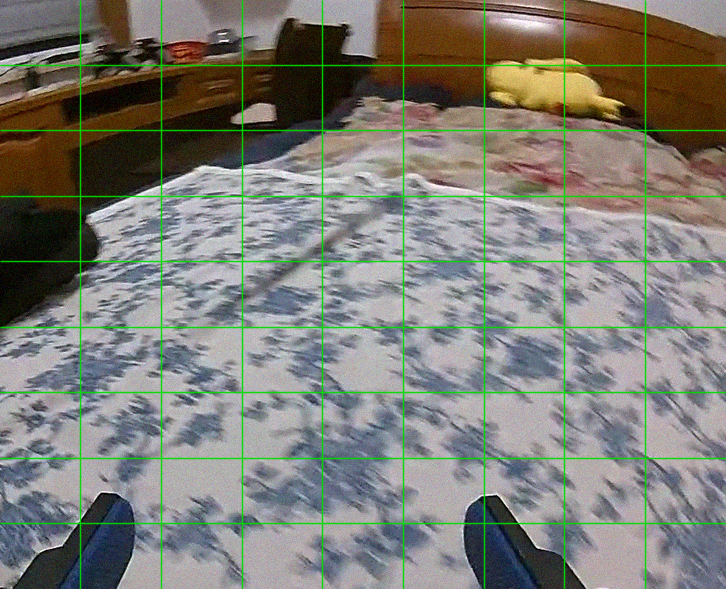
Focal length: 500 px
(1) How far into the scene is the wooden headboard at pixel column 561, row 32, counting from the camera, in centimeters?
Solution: 152.7 cm
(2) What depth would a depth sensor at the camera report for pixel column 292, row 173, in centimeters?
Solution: 95.7 cm
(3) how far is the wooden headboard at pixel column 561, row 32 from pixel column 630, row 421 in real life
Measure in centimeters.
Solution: 165.2 cm
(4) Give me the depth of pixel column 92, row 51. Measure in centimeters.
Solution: 149.9 cm
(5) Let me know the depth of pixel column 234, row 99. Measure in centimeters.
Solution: 174.4 cm
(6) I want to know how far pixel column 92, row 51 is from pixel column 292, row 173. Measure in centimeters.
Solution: 117.4 cm
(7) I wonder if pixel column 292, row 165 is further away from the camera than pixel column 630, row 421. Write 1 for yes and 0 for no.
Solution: 1
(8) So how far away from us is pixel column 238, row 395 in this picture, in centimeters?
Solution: 35.1 cm
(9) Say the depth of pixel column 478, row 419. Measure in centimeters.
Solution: 33.8 cm
